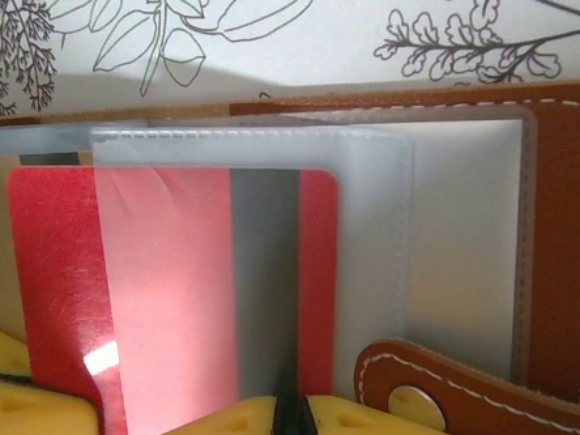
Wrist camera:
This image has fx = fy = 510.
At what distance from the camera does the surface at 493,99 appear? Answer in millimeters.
~70 mm.
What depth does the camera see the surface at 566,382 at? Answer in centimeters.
~7.2 cm.
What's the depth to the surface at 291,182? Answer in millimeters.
~82 mm.
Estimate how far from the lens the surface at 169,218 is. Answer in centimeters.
~8.5 cm.
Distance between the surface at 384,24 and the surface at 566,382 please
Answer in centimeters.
~5.8 cm.
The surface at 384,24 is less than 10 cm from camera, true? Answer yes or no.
Yes.
